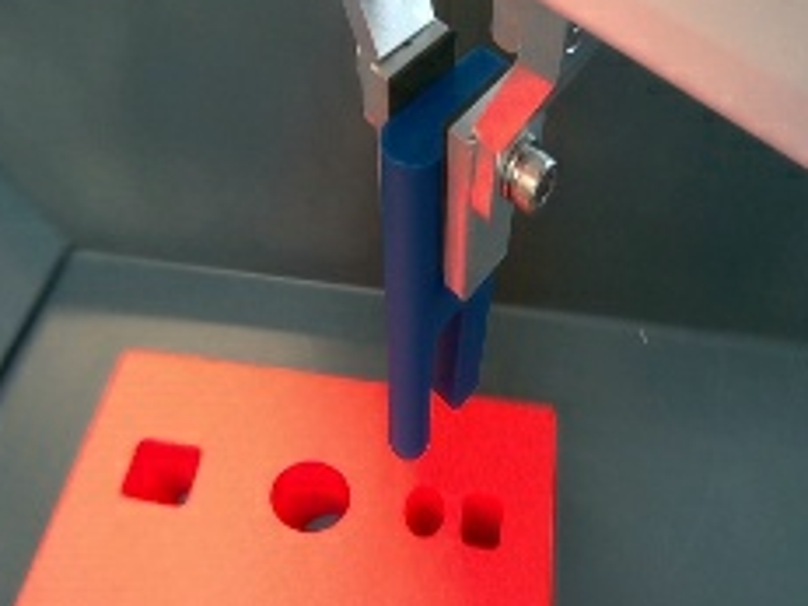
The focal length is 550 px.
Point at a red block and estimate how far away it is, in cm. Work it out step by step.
Position in the image: (222, 537)
Opposite edges: (32, 573), (550, 584)
Size in pixels = √((550 − 32)² + (584 − 573)²) = 518 px
Actual size ≈ 22.8 cm
Depth = focal length × actual size ÷ size in pixels = 550 × 22.8 ÷ 518 = 24.2 cm
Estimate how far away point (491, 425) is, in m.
0.258
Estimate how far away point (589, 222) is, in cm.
30.9
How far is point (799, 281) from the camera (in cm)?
30.0
